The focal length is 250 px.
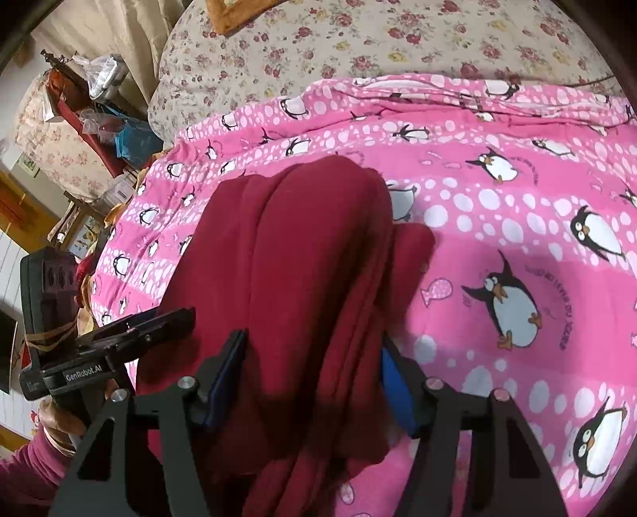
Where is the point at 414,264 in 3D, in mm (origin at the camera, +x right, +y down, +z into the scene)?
(60, -4, 128)

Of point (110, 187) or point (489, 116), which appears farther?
point (110, 187)

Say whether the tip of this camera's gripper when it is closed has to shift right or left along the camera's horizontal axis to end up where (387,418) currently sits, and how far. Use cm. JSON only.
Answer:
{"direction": "right", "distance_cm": 3.9}

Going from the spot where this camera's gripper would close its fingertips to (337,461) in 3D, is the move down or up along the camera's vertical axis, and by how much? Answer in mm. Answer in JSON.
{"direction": "down", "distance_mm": 58}

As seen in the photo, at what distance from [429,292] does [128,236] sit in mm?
617

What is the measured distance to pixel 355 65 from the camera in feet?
0.862

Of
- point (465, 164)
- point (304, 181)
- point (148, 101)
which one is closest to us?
point (304, 181)

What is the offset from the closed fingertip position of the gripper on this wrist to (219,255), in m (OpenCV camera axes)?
(-0.063, -0.048, 0.034)

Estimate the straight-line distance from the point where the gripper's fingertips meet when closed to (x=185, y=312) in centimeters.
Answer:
9.8

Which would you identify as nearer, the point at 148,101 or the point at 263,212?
the point at 263,212

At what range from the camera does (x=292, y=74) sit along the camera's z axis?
0.332 metres

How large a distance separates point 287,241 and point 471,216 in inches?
5.34

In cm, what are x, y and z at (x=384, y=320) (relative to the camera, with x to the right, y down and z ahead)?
(3.5, 2.2, 10.6)

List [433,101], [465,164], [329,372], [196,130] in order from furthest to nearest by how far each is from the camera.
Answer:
[196,130]
[433,101]
[465,164]
[329,372]

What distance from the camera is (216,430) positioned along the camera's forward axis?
7.3 cm

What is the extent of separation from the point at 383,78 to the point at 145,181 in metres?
0.623

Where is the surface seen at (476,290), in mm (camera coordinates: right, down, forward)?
(97, 11, 116)

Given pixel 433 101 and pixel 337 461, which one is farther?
pixel 433 101

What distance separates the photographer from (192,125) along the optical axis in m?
0.511

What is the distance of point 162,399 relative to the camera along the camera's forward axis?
0.061 meters

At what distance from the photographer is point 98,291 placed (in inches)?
17.22

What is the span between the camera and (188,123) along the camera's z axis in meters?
0.556

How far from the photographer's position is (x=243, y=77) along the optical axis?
0.405 metres

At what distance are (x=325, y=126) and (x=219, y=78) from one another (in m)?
0.366

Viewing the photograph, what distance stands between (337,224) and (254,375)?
69mm

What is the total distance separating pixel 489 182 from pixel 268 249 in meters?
0.187

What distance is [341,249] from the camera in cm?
9.3
